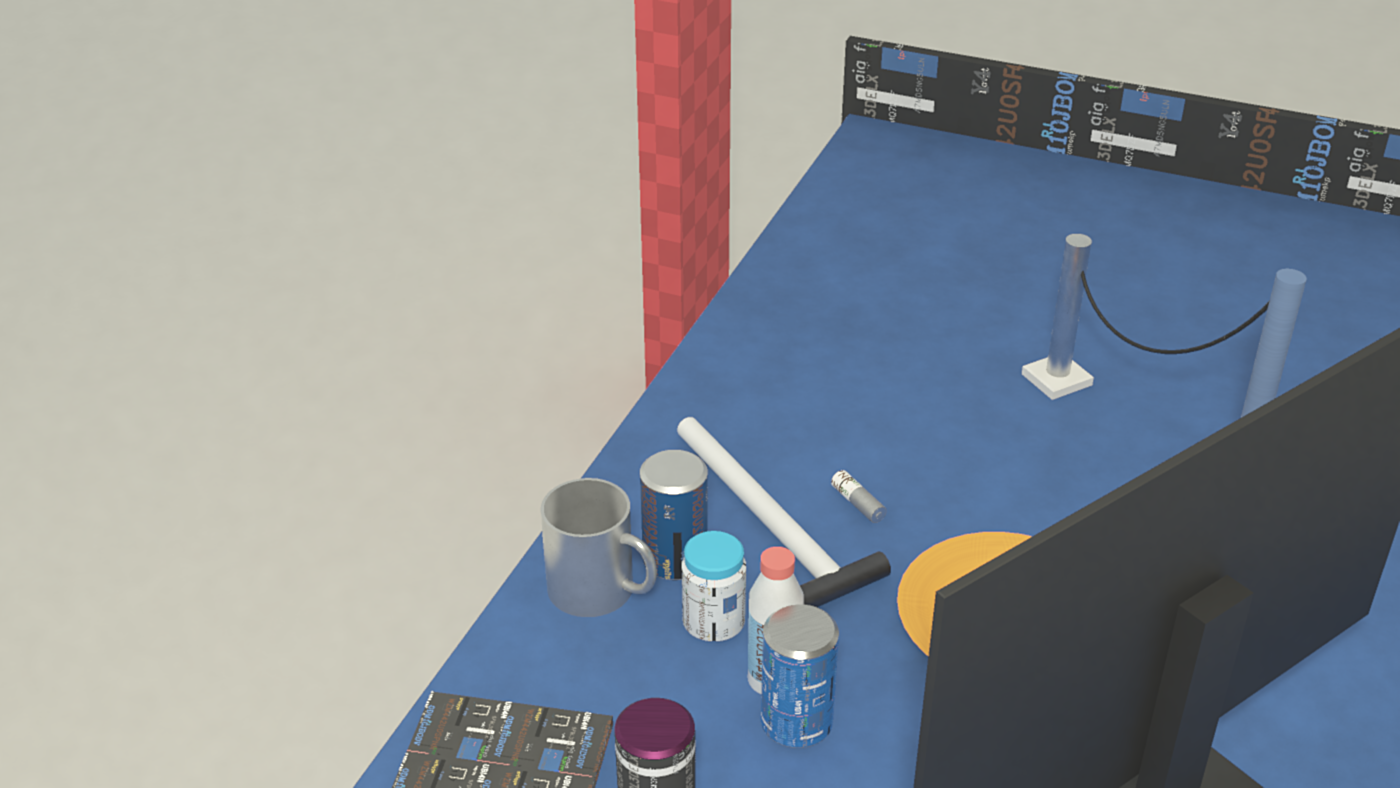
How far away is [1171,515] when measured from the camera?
1151 mm

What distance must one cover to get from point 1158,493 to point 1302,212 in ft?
4.099

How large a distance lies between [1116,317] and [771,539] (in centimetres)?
59.6

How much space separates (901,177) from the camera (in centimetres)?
230.3

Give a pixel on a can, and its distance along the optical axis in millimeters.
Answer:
[798, 675], 1420 millimeters

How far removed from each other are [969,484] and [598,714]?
51.0 cm

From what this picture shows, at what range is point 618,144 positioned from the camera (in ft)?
13.414

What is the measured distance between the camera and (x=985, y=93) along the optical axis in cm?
234.9

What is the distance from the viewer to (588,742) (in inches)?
57.91

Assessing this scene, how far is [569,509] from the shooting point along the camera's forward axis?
1.634 metres

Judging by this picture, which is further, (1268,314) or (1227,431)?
(1268,314)

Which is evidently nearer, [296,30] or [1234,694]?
[1234,694]

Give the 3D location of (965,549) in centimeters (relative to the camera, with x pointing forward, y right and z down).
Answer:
(166.6, 26.9, 15.7)

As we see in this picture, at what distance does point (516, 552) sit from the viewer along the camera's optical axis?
9.515ft

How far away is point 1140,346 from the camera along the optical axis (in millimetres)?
1761

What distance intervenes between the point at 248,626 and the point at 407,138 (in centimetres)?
170.5

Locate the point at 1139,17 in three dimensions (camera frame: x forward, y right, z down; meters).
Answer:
(4.674, 1.247, -1.069)

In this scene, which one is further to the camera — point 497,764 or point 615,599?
point 615,599
